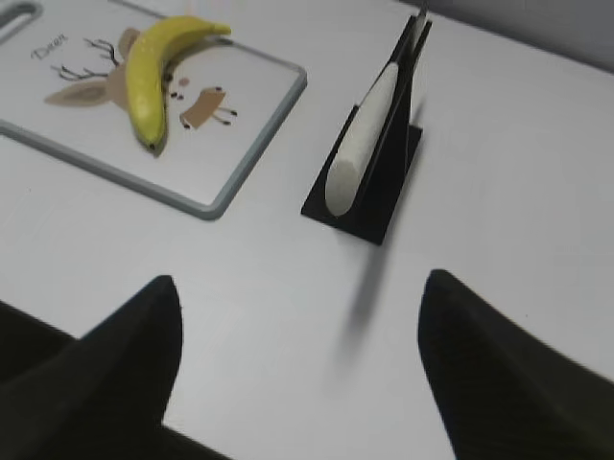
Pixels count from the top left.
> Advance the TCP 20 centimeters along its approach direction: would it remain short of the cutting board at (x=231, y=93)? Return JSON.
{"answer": true}
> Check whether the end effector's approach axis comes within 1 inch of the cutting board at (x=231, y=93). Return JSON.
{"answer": false}
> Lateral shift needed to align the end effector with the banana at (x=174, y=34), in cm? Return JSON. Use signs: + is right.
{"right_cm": -12.6}
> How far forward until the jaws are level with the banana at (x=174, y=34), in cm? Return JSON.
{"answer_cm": 42.4}
